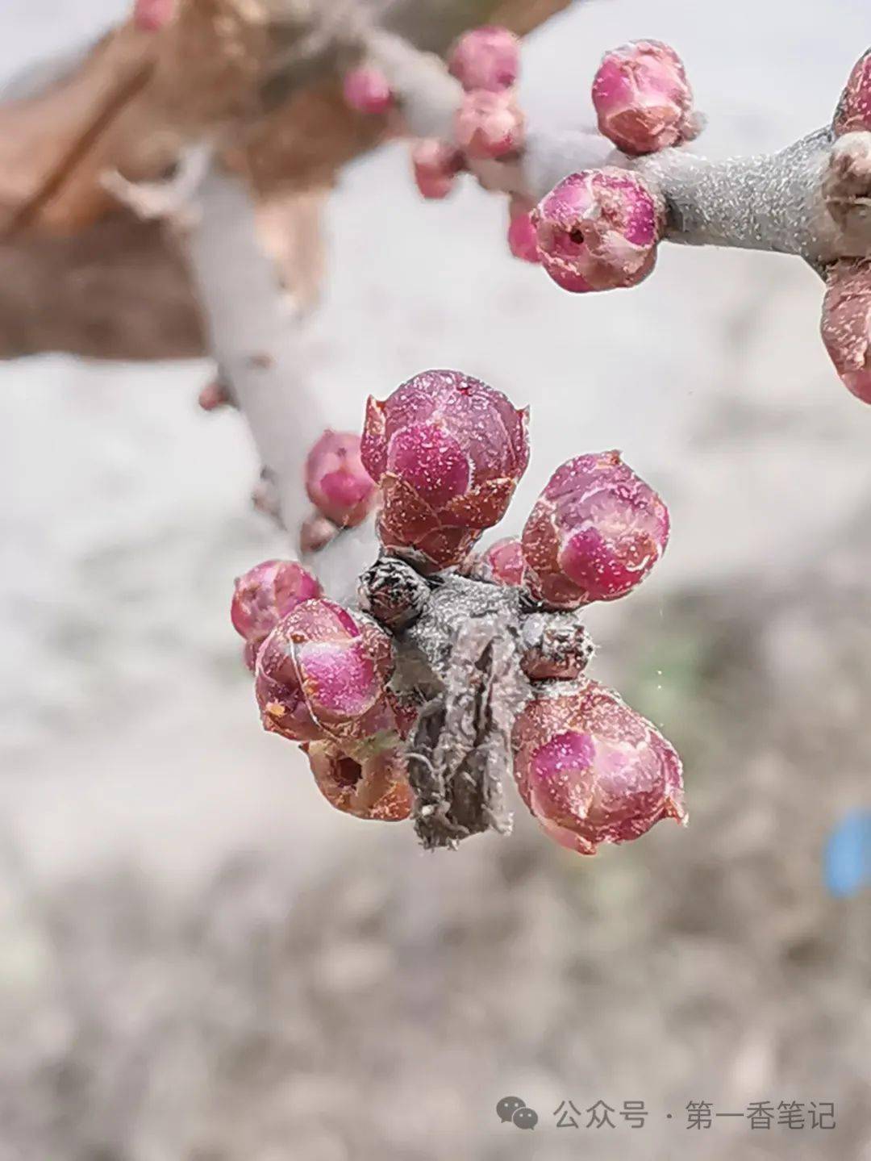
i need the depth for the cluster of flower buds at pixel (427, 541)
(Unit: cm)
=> 6
